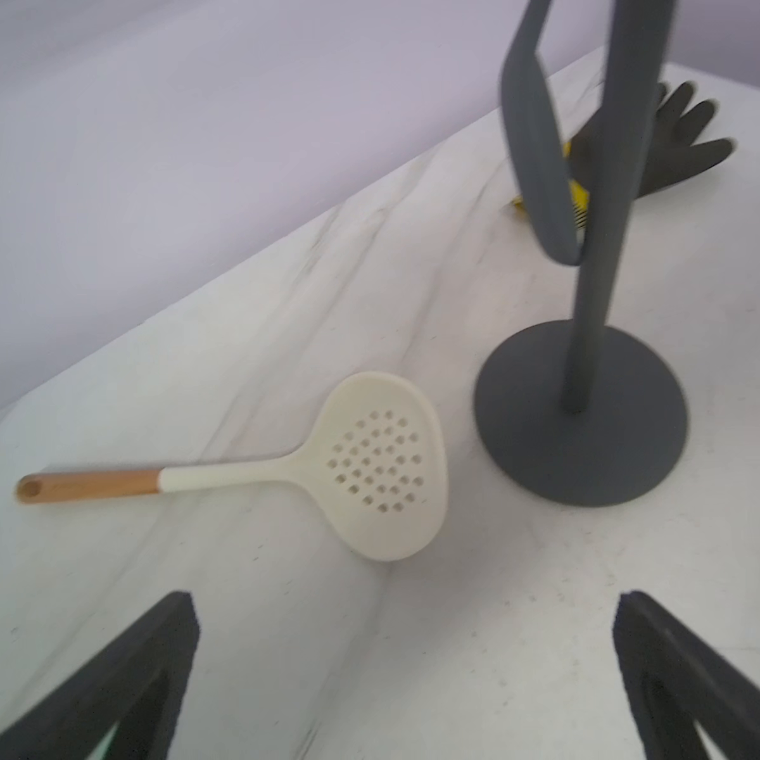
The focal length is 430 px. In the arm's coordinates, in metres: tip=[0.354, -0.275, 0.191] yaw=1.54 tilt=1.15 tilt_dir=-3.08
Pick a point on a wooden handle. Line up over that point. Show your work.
Wooden handle: at (47, 486)
Where the gripper would land: (474, 684)
Offset right in the image ≈ -0.313 m
Offset up in the image ≈ 0.120 m
Image right, in the arm's axes = (cos(yaw), sin(yaw)) = (cos(1.54), sin(1.54)) = (0.031, 1.000)
Image up, in the arm's axes = (-sin(yaw), cos(yaw)) = (-1.000, 0.031)
Move = offset right × image right + offset up × image up = -0.313 × (0.031, 1.000) + 0.120 × (-1.000, 0.031) = (-0.130, -0.309) m
New position = tip + move = (0.354, -0.275) + (-0.130, -0.309) = (0.224, -0.584) m
Distance to move = √((-0.130)² + (-0.309)²) = 0.335 m
Already lined up (within 0.02 m)? 0.335 ≥ 0.02, so no
